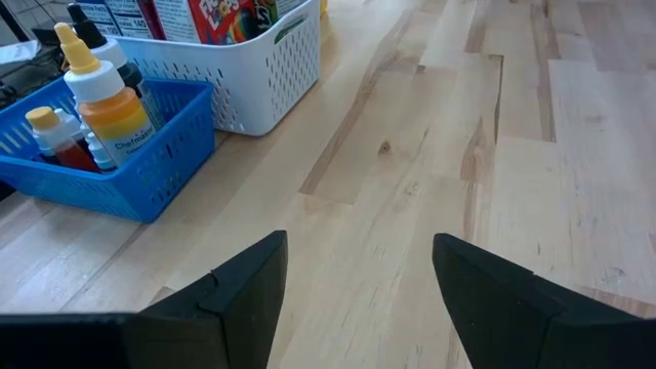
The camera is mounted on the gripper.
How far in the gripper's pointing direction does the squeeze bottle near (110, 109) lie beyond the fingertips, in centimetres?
roughly 10.8 centimetres
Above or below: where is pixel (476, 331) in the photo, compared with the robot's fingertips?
below
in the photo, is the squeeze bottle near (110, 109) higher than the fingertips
yes
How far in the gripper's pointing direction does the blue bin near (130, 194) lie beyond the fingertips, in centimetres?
roughly 9.5 centimetres
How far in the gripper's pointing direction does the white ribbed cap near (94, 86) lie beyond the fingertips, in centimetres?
roughly 10.4 centimetres
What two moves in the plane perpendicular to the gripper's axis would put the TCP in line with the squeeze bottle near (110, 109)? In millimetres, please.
left: 146 millimetres, then up: 32 millimetres
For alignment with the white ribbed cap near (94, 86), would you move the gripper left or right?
left
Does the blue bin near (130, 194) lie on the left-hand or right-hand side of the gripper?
left
